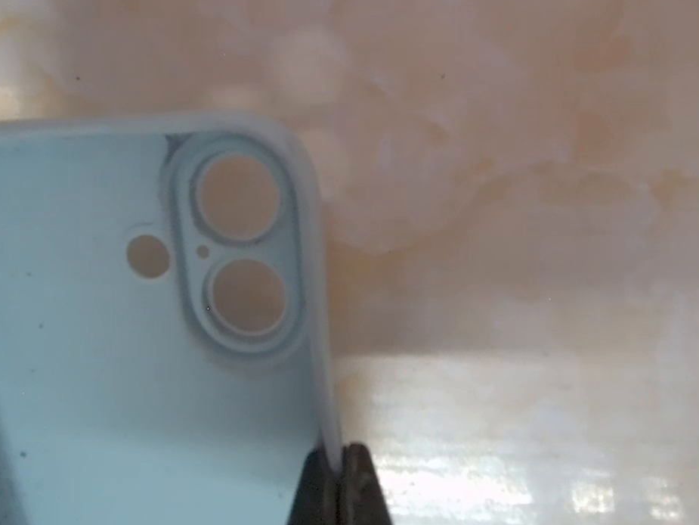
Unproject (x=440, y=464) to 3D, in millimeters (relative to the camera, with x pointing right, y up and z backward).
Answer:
(20, -42, -124)

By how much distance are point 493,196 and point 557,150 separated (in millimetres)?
15

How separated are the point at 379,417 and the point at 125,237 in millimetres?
67

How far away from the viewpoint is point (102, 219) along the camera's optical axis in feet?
0.321

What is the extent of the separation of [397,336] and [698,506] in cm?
7.1

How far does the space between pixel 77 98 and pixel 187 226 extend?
0.145 ft

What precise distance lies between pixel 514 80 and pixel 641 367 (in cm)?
6.2

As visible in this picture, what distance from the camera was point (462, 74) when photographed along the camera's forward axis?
98 millimetres

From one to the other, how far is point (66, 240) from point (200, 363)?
3.5 centimetres

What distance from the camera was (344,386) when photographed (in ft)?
0.399

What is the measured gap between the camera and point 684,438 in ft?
0.374

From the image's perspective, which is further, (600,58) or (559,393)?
(559,393)

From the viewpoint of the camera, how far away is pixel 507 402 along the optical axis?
11.7cm

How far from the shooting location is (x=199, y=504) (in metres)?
0.114

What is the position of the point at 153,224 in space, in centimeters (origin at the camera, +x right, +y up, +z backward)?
(-3.8, 0.7, -9.7)

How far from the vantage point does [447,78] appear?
0.324 ft

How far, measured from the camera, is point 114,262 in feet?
0.329

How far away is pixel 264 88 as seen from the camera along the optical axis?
10.4cm

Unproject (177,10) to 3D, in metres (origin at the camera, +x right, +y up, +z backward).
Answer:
(-0.037, 0.051, -0.102)
